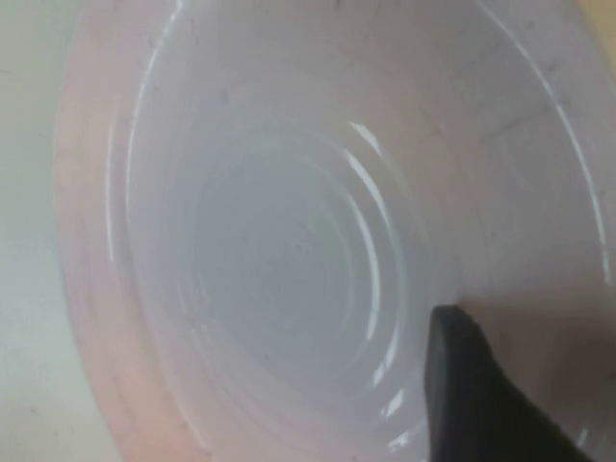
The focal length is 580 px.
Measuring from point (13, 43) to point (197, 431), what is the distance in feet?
0.597

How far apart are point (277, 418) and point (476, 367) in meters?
0.102

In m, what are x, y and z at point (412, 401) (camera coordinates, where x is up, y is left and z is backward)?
(-0.045, -0.030, -0.158)

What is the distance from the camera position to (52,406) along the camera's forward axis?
0.789 ft

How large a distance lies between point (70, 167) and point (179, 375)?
0.096 m

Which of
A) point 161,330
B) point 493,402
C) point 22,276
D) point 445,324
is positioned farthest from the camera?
point 22,276

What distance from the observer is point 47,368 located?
0.794 ft

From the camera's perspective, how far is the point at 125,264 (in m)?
0.222

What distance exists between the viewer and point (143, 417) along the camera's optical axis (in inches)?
8.41

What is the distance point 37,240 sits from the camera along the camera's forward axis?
0.245m

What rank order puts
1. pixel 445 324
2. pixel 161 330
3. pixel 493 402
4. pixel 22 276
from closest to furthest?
pixel 493 402, pixel 445 324, pixel 161 330, pixel 22 276

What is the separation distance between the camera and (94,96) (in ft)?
0.754

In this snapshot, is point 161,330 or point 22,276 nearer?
point 161,330

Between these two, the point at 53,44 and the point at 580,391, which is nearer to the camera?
the point at 580,391

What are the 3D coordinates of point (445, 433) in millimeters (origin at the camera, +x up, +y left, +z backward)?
(-25, -18, -74)

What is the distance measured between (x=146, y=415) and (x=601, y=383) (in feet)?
0.528

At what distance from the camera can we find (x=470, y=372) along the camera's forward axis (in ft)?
0.292

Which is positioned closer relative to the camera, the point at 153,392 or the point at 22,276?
the point at 153,392

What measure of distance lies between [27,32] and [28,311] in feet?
0.388

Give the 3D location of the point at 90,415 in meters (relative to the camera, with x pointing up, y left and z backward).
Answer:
(-0.070, 0.082, -0.229)

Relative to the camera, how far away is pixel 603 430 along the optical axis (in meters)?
0.100

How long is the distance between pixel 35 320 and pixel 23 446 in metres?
0.054

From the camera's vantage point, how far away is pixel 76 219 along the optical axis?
0.233m
